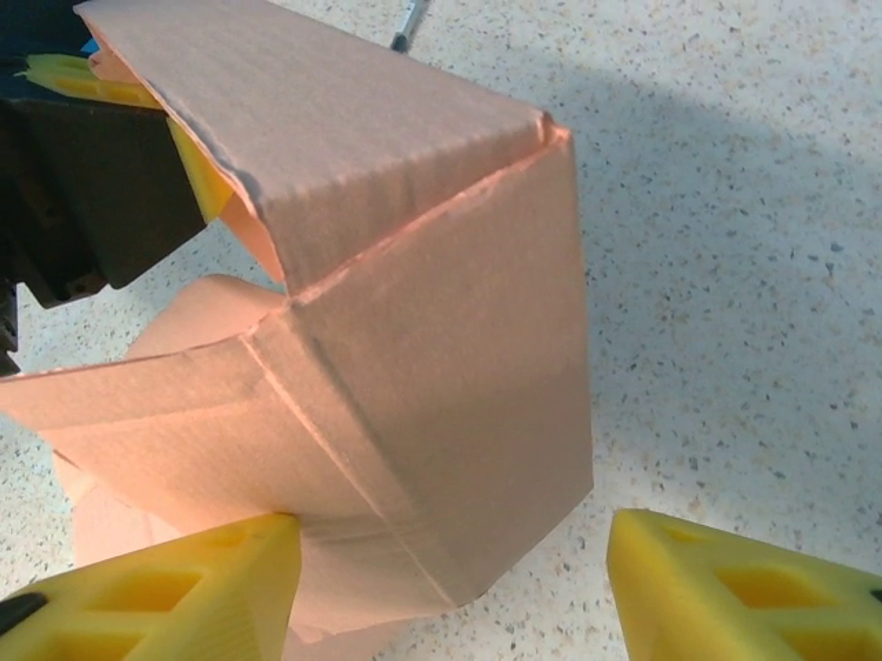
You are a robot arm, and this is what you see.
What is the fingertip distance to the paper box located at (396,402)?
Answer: Approximately 3.5 cm.
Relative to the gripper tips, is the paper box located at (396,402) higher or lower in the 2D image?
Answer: Higher.
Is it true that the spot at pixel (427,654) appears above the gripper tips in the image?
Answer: No.
